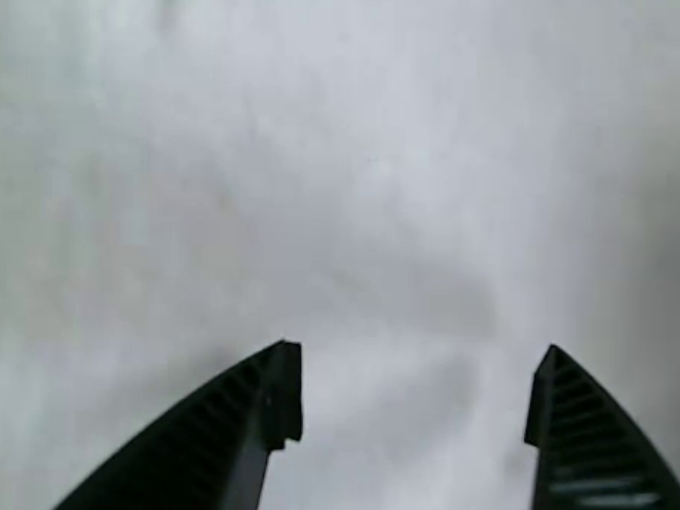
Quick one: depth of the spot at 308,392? 14.2 centimetres
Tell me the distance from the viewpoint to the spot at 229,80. 13.7 centimetres
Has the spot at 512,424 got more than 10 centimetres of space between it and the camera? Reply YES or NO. YES
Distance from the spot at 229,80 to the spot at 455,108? 4.6 centimetres
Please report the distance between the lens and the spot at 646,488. 8.9 centimetres
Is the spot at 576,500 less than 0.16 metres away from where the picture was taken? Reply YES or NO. YES
